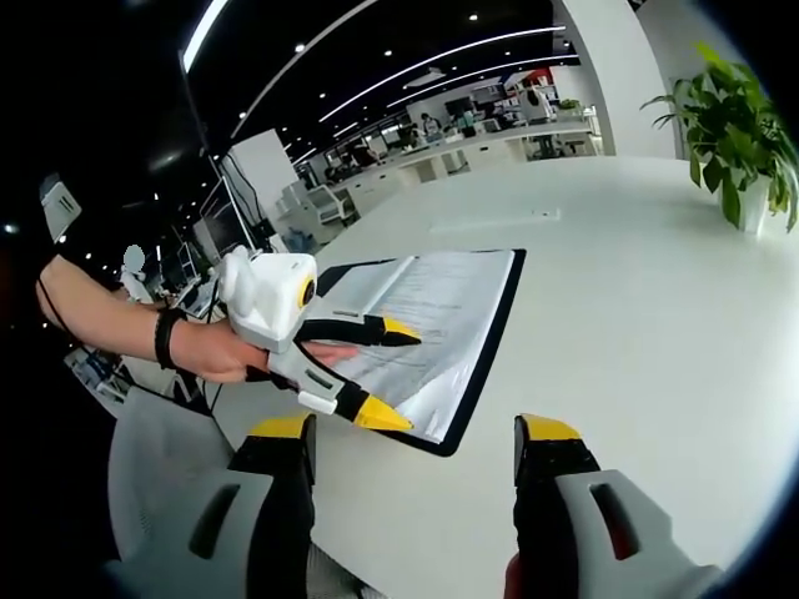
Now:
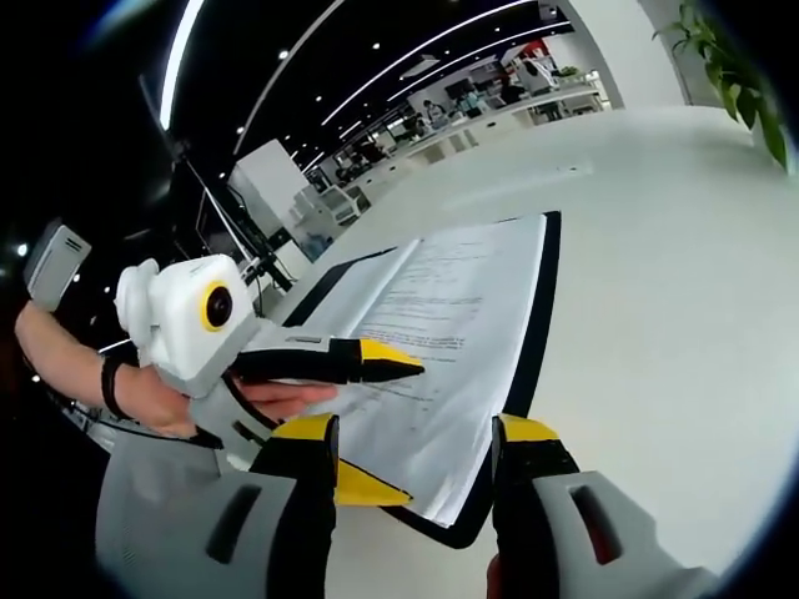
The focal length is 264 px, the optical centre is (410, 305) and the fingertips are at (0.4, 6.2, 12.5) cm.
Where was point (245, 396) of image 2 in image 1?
[308, 352]
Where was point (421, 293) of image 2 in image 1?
[416, 298]
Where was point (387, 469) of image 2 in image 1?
[395, 407]
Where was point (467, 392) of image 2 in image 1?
[448, 361]
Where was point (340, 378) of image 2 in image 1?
[367, 342]
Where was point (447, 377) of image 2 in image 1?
[435, 353]
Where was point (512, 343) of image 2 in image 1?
[479, 338]
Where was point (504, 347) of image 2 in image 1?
[473, 339]
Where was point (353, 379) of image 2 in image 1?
[375, 343]
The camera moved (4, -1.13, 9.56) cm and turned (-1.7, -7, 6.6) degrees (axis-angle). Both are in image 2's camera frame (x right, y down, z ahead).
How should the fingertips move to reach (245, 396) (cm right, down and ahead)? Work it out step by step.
In image 1: (308, 352)
Lens distortion: too large to triangulate
Estimated depth: about 15.6 cm
Right of the camera: about -11.9 cm
Down from the camera: about 6.6 cm
From the fingertips = (right, down, depth) - fingertips = (-11.9, 6.6, 15.6) - (0.4, 6.2, 12.5) = (-12.3, 0.4, 3.1) cm
Would closing now pinch that exact spot? no
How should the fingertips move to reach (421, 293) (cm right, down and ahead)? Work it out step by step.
In image 1: (416, 298)
Lens distortion: small
Corrected for the turn = (416, 298) rotated by (1.7, 7, -6.6) degrees = (447, 288)
Shift in x = 447 - 421 = 26 px
Pixels from centre = 447 - 410 = 37 px
Depth = (focal length * move right - pixels from centre * move ahead) / shift = (264 * 4 - 37 * 9.56) / 26 = (1056 - 353.72) / 26 = 702.28 / 26 = 27.0 cm
Right of the camera = (x - centre x) * depth / focal length = (421 - 410) * 27.0 / 264 = 1.1 cm
Down from the camera = (y - centre y) * depth / focal length = (293 - 305) * 27.0 / 264 = -1.2 cm
From the fingertips = (right, down, depth) - fingertips = (1.1, -1.2, 27.0) - (0.4, 6.2, 12.5) = (0.7, -7.4, 14.5) cm
Would closing now pinch that exact spot? no
